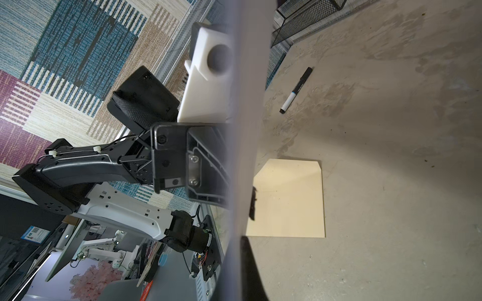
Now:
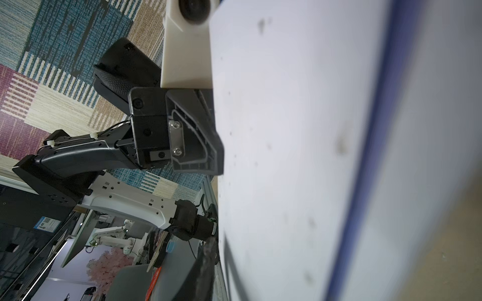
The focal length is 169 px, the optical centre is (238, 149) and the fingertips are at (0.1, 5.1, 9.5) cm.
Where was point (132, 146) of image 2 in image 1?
[135, 163]
